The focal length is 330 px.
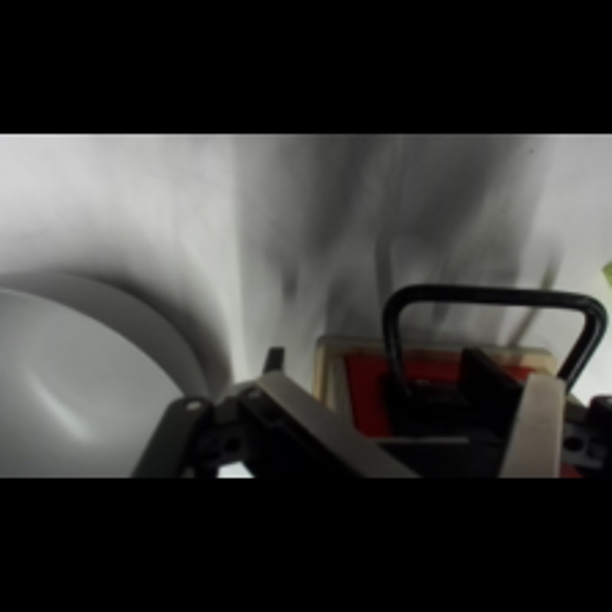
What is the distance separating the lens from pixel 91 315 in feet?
0.462

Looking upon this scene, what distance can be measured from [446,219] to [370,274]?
0.050 metres

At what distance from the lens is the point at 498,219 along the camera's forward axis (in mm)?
180

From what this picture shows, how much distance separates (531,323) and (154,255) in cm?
23.4

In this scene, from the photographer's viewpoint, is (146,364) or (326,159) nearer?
(326,159)

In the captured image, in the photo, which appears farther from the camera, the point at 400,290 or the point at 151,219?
the point at 151,219

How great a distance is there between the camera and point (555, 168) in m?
0.168

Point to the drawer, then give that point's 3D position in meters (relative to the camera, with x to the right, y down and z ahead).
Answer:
(438, 375), at (0.077, 0.039, 0.194)

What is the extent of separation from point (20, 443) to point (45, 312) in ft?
0.327

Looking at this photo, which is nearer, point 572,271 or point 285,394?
point 285,394

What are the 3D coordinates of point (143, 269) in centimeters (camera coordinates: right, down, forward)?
(-9.8, -2.5, 19.7)

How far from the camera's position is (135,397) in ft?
0.777

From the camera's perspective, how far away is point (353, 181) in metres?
0.174

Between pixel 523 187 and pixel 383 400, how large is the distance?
0.133 m

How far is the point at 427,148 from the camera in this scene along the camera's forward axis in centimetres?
16.6

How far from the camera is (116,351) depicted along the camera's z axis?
221 millimetres

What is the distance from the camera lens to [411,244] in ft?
0.612

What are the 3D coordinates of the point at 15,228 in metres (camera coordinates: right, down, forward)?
(-0.167, -0.047, 0.189)
